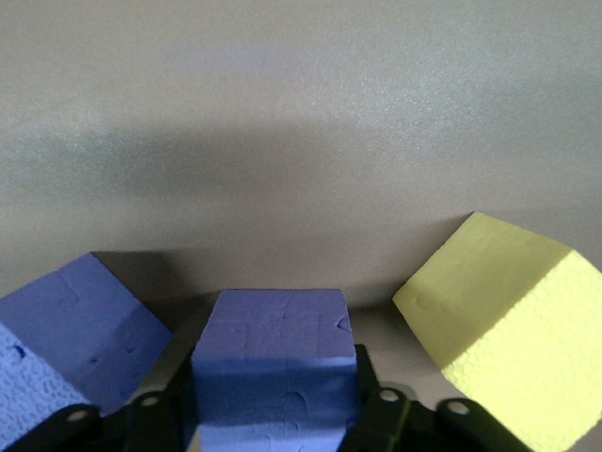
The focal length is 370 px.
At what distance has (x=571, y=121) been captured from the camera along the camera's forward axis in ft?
0.53

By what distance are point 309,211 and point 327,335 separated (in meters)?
0.06

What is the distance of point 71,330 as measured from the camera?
0.464 feet

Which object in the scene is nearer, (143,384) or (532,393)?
(532,393)

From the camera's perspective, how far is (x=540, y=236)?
0.13 m

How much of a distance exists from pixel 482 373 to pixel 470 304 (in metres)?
0.02

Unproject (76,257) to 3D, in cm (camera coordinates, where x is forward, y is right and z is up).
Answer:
(17.9, -11.2, -1.5)

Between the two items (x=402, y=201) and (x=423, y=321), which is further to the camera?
(x=402, y=201)

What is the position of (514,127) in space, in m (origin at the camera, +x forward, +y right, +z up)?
(0.163, 0.095, 0.045)

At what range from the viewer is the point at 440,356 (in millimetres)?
127

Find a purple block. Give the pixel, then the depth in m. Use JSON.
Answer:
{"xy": [274, 362], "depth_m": 0.126}

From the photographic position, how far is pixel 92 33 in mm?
154

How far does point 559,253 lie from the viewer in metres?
0.12

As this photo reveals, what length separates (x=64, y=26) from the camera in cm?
15.3

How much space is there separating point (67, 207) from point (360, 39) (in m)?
0.16

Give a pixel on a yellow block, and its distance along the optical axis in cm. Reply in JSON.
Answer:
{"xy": [508, 330], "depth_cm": 11.6}

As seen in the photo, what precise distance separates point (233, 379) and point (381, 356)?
0.09 m

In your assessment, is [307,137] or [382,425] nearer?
[382,425]

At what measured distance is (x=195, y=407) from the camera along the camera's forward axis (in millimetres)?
132
